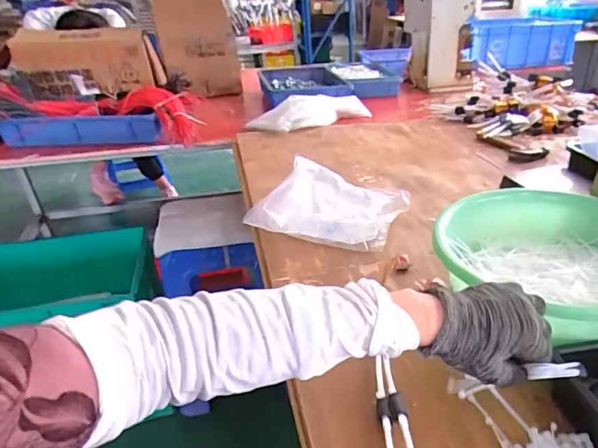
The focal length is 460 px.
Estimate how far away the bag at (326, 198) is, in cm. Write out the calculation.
Endpoints: (259, 201), (386, 243)
Physical size ≈ 24.7 cm
Size in the image = √((386 − 259)² + (243 − 201)²) = 134 px
Depth = focal length × physical size ÷ size in the image = 460 × 24.7 ÷ 134 = 84.8 cm
